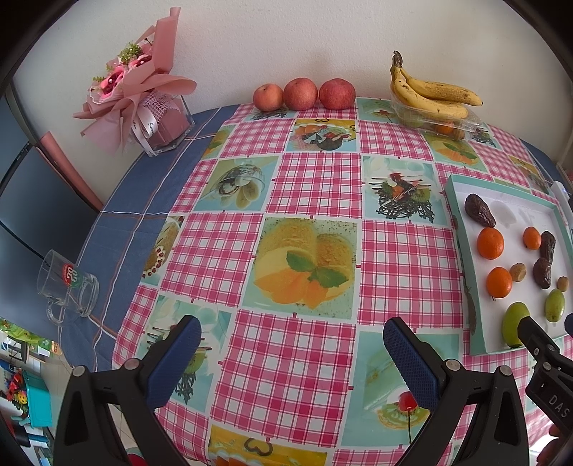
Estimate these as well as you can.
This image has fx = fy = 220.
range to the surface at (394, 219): 9.7 in
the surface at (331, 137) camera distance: 13.1 in
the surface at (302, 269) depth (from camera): 9.3 in
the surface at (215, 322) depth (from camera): 8.7 in
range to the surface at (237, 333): 8.3 in
